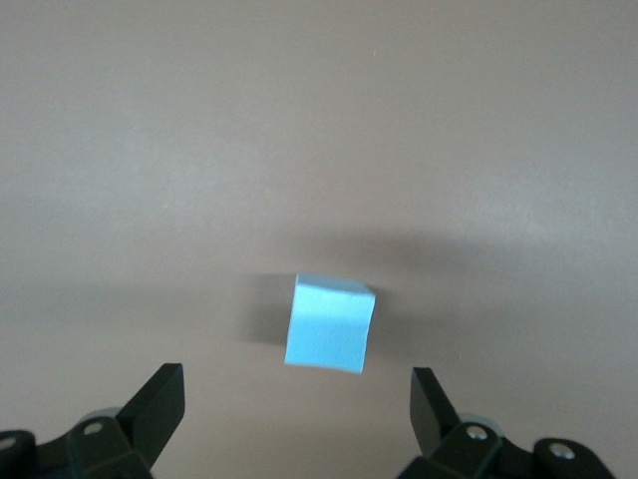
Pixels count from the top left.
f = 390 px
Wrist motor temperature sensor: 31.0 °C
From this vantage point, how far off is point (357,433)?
34.7 cm
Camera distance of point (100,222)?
32.6 cm
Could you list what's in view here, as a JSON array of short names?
["blue block", "black gripper fingers", "grey surface"]
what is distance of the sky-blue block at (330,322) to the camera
28.1 cm
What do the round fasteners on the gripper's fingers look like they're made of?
They look like they're made of shiny metal.
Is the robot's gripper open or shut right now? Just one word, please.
Open
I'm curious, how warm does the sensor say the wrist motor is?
31.0 °C
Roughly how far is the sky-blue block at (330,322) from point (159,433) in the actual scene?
16.4 cm
